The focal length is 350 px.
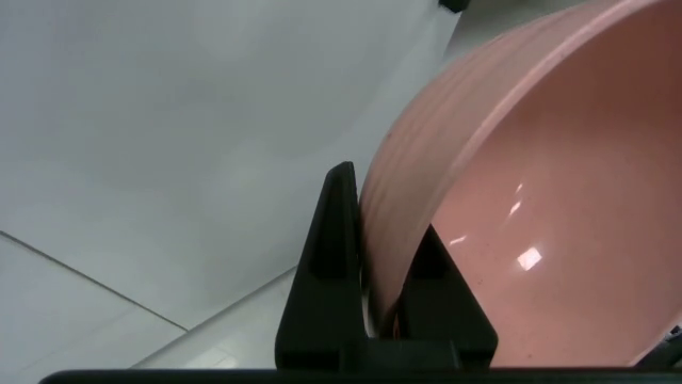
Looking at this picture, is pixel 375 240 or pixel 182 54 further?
pixel 182 54

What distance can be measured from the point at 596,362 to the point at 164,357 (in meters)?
0.53

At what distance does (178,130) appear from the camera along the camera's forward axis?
20.6 centimetres

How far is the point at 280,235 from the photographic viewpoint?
1.341 feet

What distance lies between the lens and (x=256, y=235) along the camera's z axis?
0.37 meters

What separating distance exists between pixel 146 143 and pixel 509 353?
0.21m

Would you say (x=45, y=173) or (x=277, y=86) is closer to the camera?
(x=45, y=173)

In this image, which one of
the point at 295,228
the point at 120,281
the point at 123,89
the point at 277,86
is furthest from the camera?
the point at 295,228

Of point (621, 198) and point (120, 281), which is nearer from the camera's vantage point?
point (621, 198)

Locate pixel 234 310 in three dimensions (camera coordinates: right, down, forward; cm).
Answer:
(-15.6, 16.9, 52.1)

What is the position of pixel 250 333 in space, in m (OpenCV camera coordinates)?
(-0.162, 0.248, 0.637)

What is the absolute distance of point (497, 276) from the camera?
157 millimetres

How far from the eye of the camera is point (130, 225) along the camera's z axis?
244 millimetres

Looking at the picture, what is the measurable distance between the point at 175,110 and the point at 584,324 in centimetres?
22.7

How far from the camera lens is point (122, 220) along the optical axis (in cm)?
23.6

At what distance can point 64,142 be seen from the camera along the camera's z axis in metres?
0.17

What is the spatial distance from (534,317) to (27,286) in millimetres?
305

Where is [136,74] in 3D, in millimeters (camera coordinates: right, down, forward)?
(-97, -59, 166)

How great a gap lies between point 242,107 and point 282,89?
29 millimetres

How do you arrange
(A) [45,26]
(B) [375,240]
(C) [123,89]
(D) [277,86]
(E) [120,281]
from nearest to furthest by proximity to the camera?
(B) [375,240] < (A) [45,26] < (C) [123,89] < (D) [277,86] < (E) [120,281]

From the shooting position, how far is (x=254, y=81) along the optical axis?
0.21 meters

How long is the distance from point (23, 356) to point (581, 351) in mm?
402

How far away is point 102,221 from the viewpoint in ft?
0.74
